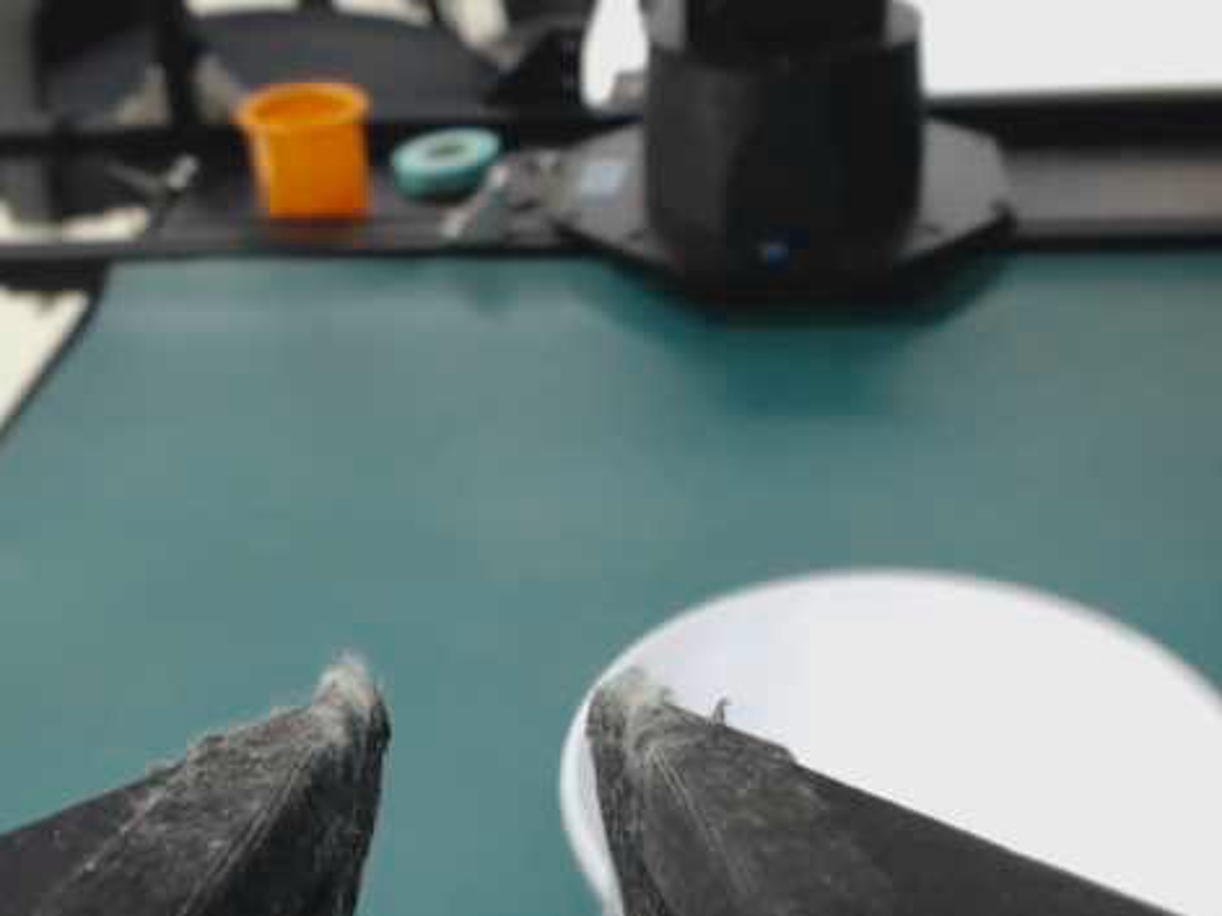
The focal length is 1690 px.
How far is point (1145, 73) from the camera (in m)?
1.002
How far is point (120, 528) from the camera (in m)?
0.625
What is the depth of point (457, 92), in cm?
177.2
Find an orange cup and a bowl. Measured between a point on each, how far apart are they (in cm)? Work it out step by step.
Orange cup: at (307, 146), depth ~ 81.8 cm
Bowl: at (987, 730), depth ~ 44.3 cm
Difference in the image plane ~ 34.6 cm
Depth difference = 81.8 - 44.3 = 37.5 cm
Total distance = sqrt(difference in the image plane**2 + depth difference**2) = sqrt(34.6**2 + 37.5**2) = 51.0 cm
